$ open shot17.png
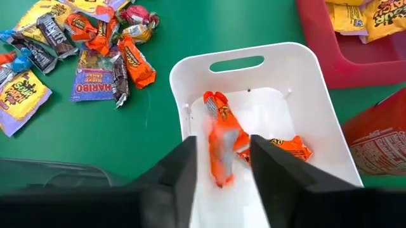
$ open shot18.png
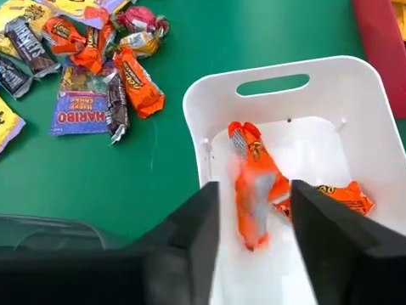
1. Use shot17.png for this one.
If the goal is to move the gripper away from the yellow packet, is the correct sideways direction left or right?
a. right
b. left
a
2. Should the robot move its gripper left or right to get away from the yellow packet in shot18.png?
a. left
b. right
b
